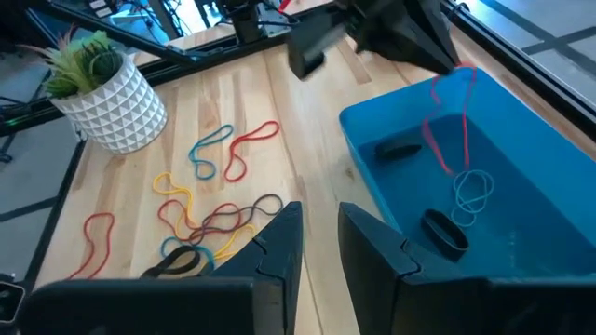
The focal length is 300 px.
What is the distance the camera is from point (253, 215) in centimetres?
39.3

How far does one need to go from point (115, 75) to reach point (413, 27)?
42.4 cm

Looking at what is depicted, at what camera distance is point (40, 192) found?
6.093 ft

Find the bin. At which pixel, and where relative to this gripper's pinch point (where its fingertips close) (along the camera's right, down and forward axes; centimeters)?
(549, 148), offset (24.6, -3.6, 19.6)

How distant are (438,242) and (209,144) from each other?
359 mm

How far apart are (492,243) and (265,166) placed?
0.288m

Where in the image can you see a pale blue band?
[473, 194]

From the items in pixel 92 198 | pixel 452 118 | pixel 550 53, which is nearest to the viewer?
pixel 452 118

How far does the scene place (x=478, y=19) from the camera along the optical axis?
0.516 metres

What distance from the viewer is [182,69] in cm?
64.3

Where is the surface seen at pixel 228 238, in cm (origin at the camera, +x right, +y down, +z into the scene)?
(-8.5, 9.1, 38.0)

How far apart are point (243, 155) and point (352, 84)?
0.217 metres

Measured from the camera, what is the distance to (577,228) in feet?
0.968

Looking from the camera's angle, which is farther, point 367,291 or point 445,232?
point 445,232

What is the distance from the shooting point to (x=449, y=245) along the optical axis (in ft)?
0.973

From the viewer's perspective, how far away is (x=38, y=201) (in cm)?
180.7

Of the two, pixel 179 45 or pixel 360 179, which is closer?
pixel 360 179

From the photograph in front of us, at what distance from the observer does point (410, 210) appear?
0.346 m

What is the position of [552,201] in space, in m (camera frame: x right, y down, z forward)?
(0.268, 0.037, 0.315)
